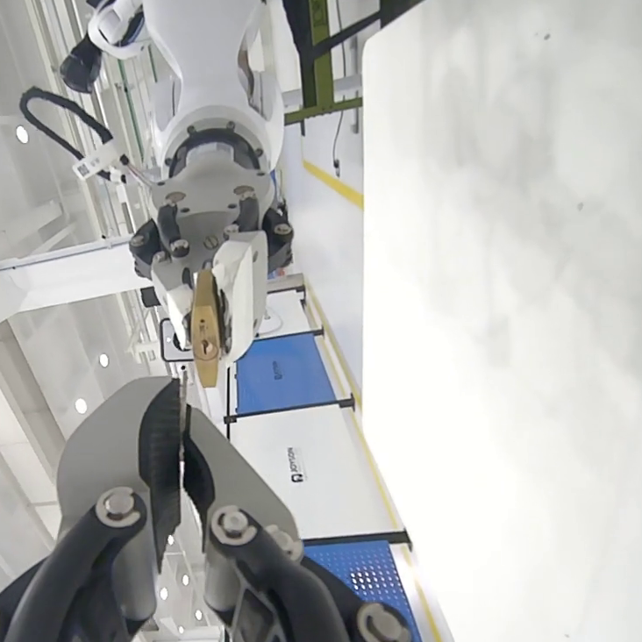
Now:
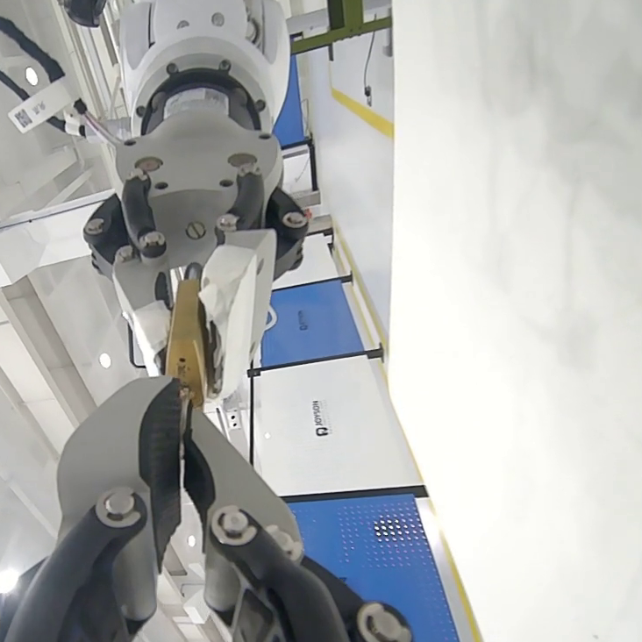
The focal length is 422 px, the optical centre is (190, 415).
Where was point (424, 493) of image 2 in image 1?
[398, 538]
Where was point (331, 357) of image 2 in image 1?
[305, 405]
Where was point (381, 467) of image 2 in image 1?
[355, 514]
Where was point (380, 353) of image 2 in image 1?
[351, 402]
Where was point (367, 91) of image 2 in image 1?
[336, 164]
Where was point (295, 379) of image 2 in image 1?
[270, 426]
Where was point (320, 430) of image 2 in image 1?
[295, 476]
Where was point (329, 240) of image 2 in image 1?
[301, 297]
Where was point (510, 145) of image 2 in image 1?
[463, 196]
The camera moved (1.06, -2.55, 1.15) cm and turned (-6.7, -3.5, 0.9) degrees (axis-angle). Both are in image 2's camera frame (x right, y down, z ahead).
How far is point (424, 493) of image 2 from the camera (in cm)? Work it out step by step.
Match in image 1: (398, 538)
Lens distortion: small
With the camera's turn undone = (398, 538) rotated by (6.7, 3.5, -0.9) degrees = (427, 486)
Shift in y = 486 - 493 = -7 px, too small to triangulate
Depth: about 243.8 cm
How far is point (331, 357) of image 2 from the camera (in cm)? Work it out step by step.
Match in image 1: (305, 405)
Lens distortion: small
With the camera's turn undone = (305, 405) rotated by (6.7, 3.5, -0.9) degrees = (334, 353)
Shift in y = 353 - 357 = -4 px, too small to triangulate
Depth: about 354.5 cm
